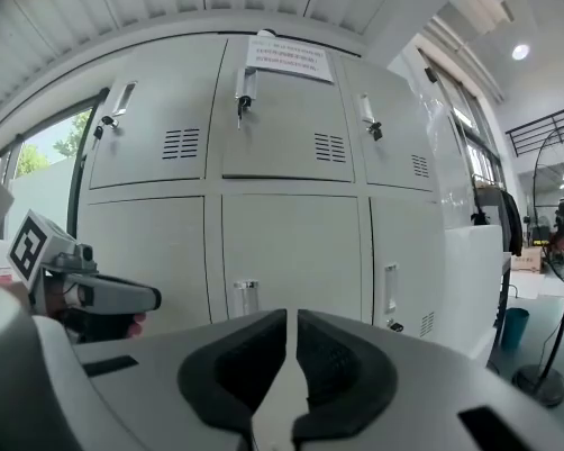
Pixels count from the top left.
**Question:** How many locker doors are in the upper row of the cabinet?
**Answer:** There are three locker doors in the upper row.

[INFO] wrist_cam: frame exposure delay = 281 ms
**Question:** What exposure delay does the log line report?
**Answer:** The log line reports an exposure delay of 281 ms.

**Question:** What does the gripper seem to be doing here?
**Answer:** It seems to be approaching a metal locker cabinet, perhaps to open one of its doors.

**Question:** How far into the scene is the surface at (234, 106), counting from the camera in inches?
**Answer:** 11.5 inches

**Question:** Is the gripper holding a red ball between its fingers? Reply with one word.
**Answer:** No

